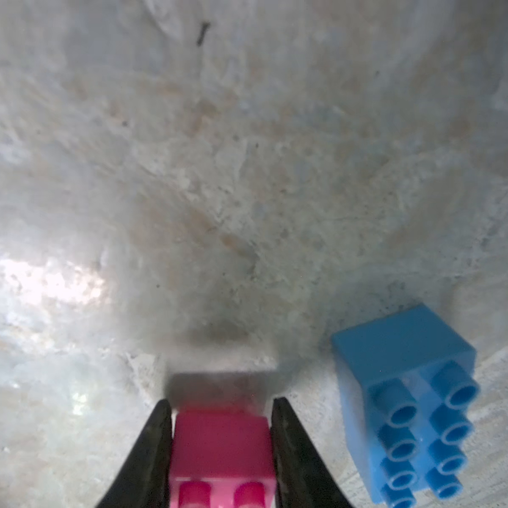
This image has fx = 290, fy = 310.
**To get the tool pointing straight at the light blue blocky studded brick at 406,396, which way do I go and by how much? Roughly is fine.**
Right: 5 centimeters; up: 2 centimeters.

